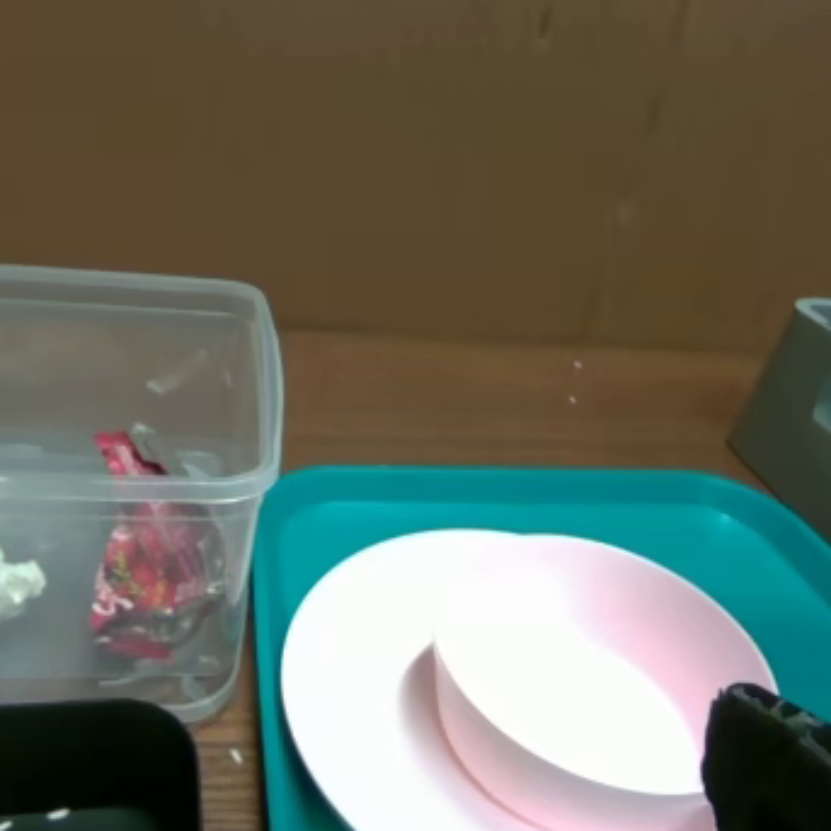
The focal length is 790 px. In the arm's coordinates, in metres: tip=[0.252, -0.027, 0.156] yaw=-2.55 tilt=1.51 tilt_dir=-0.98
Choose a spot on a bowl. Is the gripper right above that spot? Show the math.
Bowl: at (592, 652)
Where the gripper would land: below the picture
Gap right in the picture ≈ 0.123 m
Gap up in the picture ≈ 0.168 m
Picture right, in the arm's axes = (cos(yaw), sin(yaw)) = (cos(-2.55), sin(-2.55)) = (-0.830, -0.558)
Picture up, in the arm's axes = (-sin(yaw), cos(yaw)) = (0.558, -0.830)
Move = gap right · picture right + gap up · picture up = 0.123 · (-0.830, -0.558) + 0.168 · (0.558, -0.830) = (-0.008, -0.208) m
Target = tip + move = (0.252, -0.027) + (-0.008, -0.208) = (0.244, -0.235) m
Length of the move = √((-0.008)² + (-0.208)²) = 0.208 m
Lined up (within 0.02 m)? 0.208 ≥ 0.02, so no
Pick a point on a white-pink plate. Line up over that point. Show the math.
White-pink plate: at (398, 788)
Where the gripper would land: below the picture
Gap right in the picture ≈ 0.041 m
Gap up in the picture ≈ 0.105 m
Picture right, in the arm's axes = (cos(yaw), sin(yaw)) = (cos(-2.55), sin(-2.55)) = (-0.830, -0.558)
Picture up, in the arm's axes = (-sin(yaw), cos(yaw)) = (0.558, -0.830)
Move = gap right · picture right + gap up · picture up = 0.041 · (-0.830, -0.558) + 0.105 · (0.558, -0.830) = (0.025, -0.110) m
Target = tip + move = (0.252, -0.027) + (0.025, -0.110) = (0.277, -0.137) m
Length of the move = √(0.025² + (-0.110)²) = 0.113 m
Lined up already (within 0.02 m)? 0.113 ≥ 0.02, so no
